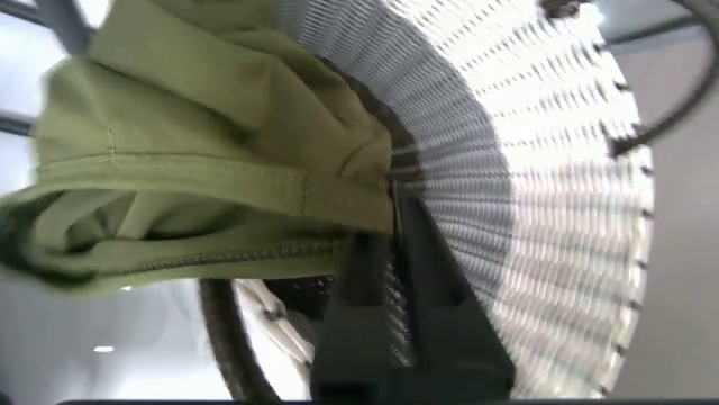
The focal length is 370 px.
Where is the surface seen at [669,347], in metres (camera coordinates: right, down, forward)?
(0.595, 0.276, 0.678)

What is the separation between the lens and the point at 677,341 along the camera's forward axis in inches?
26.33

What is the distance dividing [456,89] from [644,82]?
64.8 centimetres

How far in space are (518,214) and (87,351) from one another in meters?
0.614

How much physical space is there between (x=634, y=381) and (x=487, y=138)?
0.653m

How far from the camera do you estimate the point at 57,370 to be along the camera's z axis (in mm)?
497

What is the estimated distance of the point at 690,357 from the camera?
0.651 m

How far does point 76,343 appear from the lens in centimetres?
50.6

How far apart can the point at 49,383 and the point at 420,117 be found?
2.040 feet

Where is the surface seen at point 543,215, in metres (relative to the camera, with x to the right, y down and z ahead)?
(0.208, 0.015, 0.400)

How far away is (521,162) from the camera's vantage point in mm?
403

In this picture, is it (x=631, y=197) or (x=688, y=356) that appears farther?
(x=688, y=356)

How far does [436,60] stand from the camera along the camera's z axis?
383 mm

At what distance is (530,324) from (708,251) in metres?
0.532

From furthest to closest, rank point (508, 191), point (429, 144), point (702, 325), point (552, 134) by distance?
point (702, 325)
point (429, 144)
point (508, 191)
point (552, 134)

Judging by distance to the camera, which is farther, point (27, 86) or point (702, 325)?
point (702, 325)

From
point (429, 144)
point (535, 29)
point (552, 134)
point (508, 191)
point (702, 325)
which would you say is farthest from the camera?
point (702, 325)

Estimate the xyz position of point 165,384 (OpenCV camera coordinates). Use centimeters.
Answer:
(-29.6, 28.4, 56.2)

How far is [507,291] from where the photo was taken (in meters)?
0.429

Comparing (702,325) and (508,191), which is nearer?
(508,191)

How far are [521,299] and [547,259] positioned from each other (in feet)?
0.182

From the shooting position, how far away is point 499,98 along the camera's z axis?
0.372 m

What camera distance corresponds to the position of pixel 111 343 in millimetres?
526
